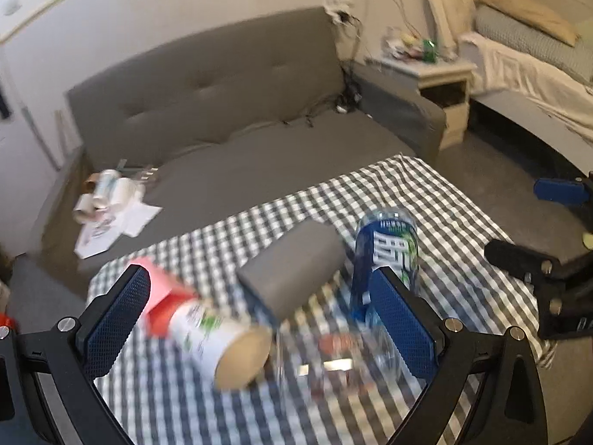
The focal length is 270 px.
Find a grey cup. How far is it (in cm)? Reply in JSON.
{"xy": [291, 275], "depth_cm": 23.0}
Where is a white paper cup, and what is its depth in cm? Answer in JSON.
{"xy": [222, 342], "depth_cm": 18.4}
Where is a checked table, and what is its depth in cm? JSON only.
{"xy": [191, 416], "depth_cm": 18.3}
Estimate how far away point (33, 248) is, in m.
0.577
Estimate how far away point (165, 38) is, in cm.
89.9
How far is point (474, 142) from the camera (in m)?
1.137
